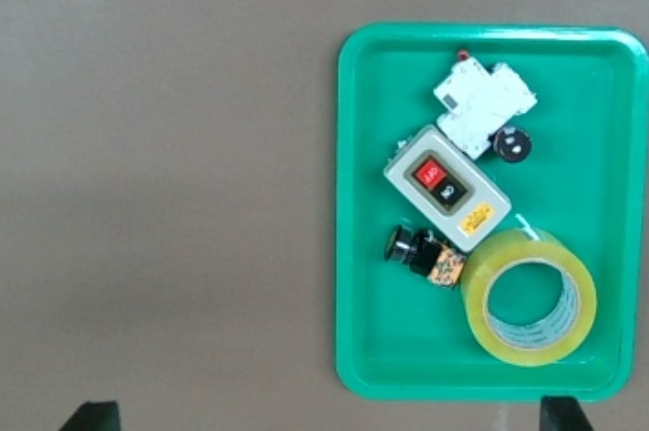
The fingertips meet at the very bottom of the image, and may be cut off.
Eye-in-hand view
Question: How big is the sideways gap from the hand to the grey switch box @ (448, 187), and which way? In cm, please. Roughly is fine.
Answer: right 7 cm

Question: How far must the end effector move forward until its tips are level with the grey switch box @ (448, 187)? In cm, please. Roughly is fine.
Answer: 42 cm

